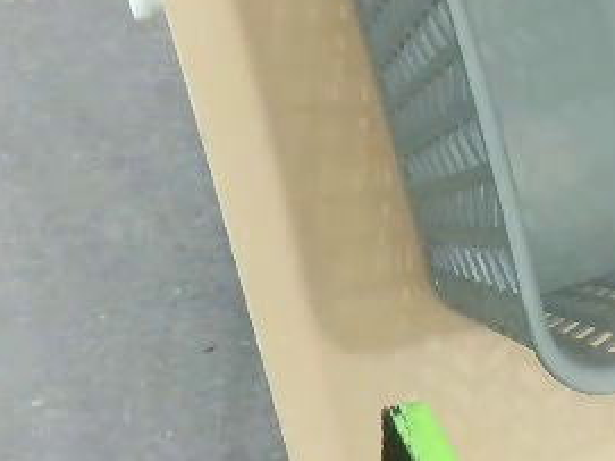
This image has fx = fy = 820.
Would you say pixel column 121, row 278 lies more than 51 cm from where the camera is?
A) No B) Yes
Answer: B
what's the gap in depth from pixel column 241, row 175 to pixel column 234, row 344
A) 87 cm B) 162 cm
Answer: A
Please compute the straight-line distance between pixel column 121, row 278 and pixel column 209, row 32.
A) 192 cm B) 888 cm C) 413 cm D) 90 cm
Answer: D
